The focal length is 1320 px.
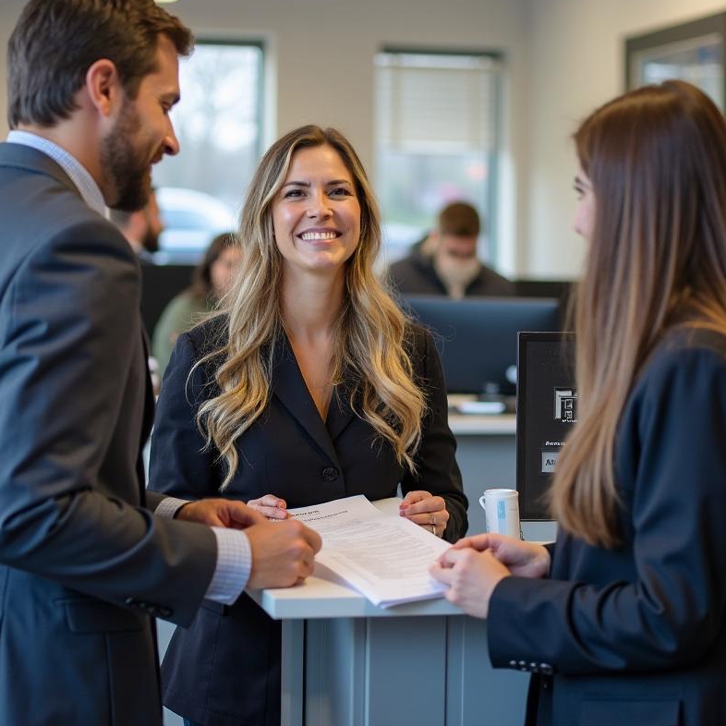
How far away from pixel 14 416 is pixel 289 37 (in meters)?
7.14

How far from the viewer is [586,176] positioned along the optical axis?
4.92 feet

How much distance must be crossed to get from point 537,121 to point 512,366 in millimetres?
4210

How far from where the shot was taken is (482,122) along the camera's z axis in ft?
29.0

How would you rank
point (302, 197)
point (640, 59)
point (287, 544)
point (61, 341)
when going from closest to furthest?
point (61, 341) < point (287, 544) < point (302, 197) < point (640, 59)

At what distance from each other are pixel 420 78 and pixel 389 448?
21.7 ft

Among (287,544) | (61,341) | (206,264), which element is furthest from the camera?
(206,264)

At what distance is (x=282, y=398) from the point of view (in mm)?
2247

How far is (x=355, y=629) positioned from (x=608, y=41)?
6.18 m

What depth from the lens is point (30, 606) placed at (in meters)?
1.51

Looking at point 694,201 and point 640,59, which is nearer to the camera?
point 694,201

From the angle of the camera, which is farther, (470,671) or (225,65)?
(225,65)

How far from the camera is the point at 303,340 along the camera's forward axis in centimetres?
237

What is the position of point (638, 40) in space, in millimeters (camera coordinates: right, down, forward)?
(1494, -1749, 7068)

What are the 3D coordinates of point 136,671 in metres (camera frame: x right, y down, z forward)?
(-0.27, 0.36, 1.58)

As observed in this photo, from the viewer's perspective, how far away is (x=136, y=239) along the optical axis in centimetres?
650

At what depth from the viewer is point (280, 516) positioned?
2.07 meters

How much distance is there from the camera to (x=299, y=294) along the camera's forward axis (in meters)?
2.39

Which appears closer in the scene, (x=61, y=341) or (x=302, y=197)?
(x=61, y=341)

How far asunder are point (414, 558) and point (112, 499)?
54cm

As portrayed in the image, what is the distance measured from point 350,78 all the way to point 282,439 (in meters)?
6.40

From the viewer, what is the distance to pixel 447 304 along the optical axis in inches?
180

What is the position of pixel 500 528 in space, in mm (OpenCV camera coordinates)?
(235, 284, 2265)
